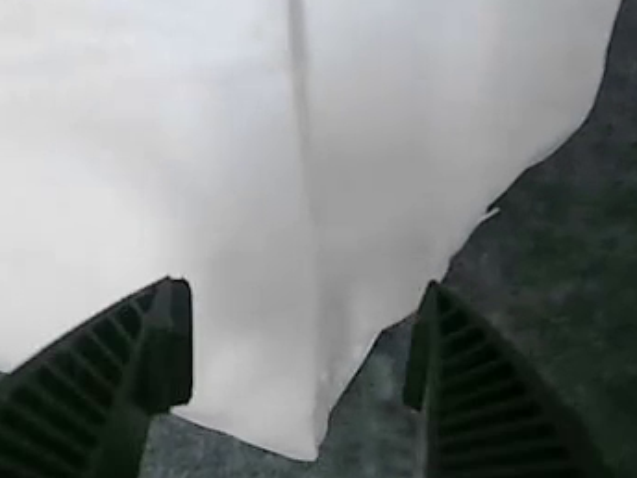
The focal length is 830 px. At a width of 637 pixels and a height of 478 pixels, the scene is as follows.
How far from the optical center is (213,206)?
165mm

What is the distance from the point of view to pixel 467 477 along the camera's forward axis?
92 mm

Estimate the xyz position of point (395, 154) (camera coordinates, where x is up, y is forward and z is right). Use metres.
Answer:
(0.017, 0.168, 0.015)

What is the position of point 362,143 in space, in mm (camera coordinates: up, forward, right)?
(19, 166, 9)

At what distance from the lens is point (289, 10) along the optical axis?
0.16 meters

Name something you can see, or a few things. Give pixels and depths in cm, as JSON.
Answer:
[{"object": "white shirt", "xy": [13, 95], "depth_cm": 15.2}]

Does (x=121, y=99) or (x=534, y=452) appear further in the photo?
(x=121, y=99)

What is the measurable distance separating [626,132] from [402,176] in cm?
4.6

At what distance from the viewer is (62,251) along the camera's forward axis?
0.531ft

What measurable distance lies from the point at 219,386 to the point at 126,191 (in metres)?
0.04

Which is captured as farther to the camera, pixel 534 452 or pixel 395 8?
pixel 395 8

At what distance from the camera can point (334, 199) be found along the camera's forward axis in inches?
6.62

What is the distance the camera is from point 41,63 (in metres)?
0.15

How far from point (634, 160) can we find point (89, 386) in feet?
0.40

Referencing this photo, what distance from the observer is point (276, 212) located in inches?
6.57

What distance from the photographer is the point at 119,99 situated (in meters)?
0.16

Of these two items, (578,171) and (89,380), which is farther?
(578,171)
